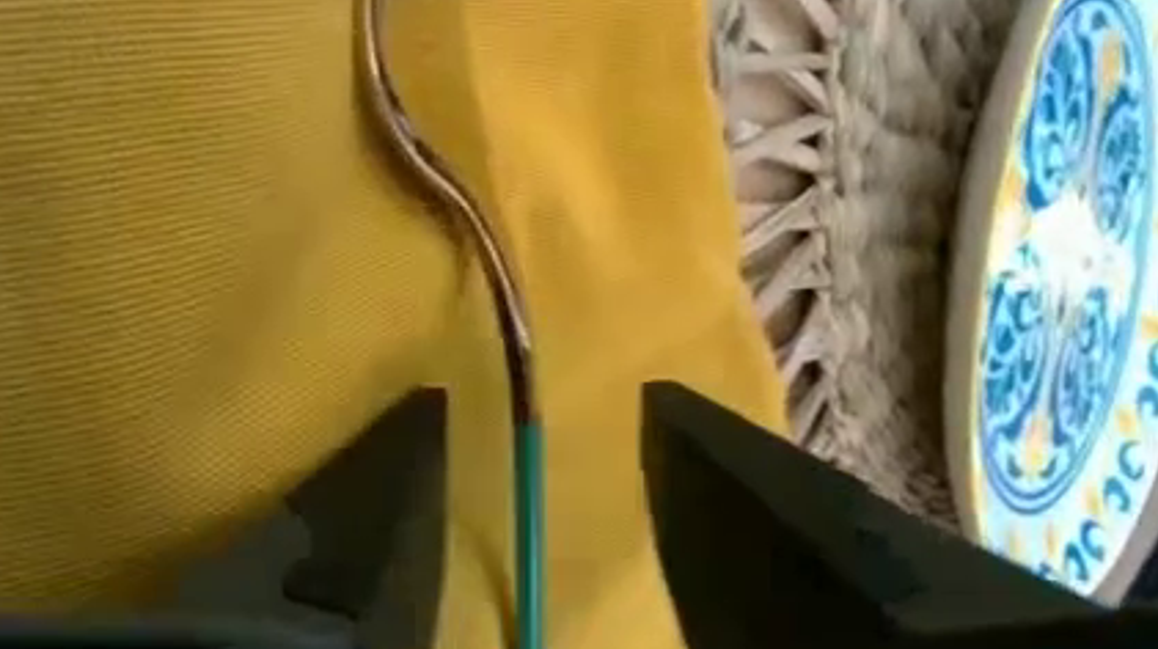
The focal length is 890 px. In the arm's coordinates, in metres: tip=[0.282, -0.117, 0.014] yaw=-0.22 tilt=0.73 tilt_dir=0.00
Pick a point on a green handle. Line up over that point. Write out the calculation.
Green handle: at (529, 565)
Going straight down, the gripper lands at: (522, 416)
Offset right in the picture: about 0.000 m
Offset up in the picture: about -0.020 m
Picture right, in the arm's axes = (cos(yaw), sin(yaw)) = (cos(-0.22), sin(-0.22)) = (0.976, -0.218)
Picture up, in the arm's axes = (-sin(yaw), cos(yaw)) = (0.218, 0.976)
Move = offset right * picture right + offset up * picture up = 0.000 * (0.976, -0.218) + (-0.020) * (0.218, 0.976) = (-0.004, -0.020) m
Goal = tip + move = (0.282, -0.117) + (-0.004, -0.020) = (0.278, -0.137) m
Distance to move = sqrt((-0.004)^2 + (-0.020)^2) = 0.02040 m
Lined up already (within 0.02 m)? 0.02040 >= 0.02, so no
